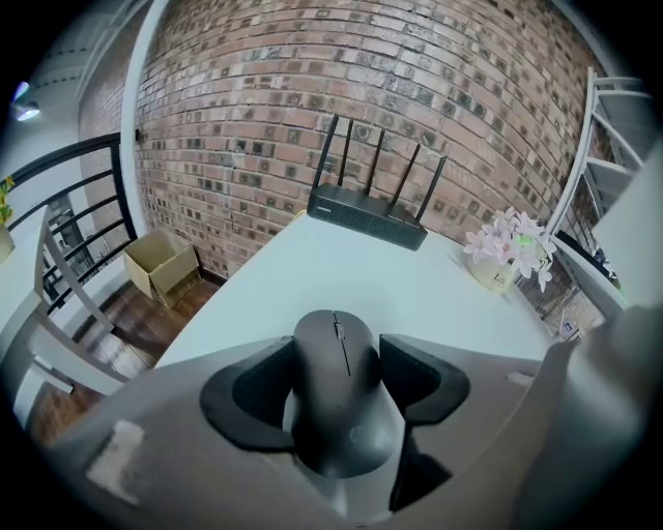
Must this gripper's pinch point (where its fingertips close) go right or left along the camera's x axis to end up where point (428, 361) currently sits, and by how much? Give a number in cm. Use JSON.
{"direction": "right", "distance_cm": 3.0}

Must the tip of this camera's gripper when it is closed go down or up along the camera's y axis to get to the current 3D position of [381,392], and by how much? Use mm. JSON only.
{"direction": "down", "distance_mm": 27}

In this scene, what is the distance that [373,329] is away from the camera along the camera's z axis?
0.139 m

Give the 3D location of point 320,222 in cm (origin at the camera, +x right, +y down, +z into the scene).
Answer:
(-2.6, -7.5, 29.3)

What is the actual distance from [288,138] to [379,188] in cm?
35.5

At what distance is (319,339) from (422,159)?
562 mm

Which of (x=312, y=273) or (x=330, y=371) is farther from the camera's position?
(x=312, y=273)

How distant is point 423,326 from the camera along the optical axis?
6.13 inches

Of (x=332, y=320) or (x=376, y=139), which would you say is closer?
(x=332, y=320)

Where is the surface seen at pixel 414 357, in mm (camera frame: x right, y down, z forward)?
(35, 43, 58)

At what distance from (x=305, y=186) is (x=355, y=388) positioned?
0.574 metres

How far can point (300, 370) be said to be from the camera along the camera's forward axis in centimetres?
8.0

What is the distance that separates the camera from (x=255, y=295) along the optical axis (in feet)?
0.438

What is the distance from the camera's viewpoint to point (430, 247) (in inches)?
14.21

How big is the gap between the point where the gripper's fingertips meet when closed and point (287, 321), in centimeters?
4.9

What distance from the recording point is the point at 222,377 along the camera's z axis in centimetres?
4.0

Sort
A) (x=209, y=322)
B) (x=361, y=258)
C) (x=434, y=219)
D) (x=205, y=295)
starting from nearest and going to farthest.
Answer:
1. (x=209, y=322)
2. (x=361, y=258)
3. (x=434, y=219)
4. (x=205, y=295)

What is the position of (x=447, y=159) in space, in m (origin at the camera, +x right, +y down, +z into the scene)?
(0.361, -0.324, 0.383)

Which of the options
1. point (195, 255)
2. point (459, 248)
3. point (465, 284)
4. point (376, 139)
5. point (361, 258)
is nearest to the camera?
point (361, 258)

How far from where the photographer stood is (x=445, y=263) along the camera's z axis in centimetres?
31.6

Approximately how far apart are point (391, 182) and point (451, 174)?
209mm

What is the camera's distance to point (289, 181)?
20.46 inches

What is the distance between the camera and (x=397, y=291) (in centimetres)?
19.3

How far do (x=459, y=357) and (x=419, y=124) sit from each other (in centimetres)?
58.2

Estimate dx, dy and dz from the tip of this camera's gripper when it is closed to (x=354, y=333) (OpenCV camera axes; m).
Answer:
(0.006, -0.005, -0.013)

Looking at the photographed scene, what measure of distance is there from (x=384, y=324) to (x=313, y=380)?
98 mm

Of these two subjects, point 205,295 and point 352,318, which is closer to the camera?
point 352,318
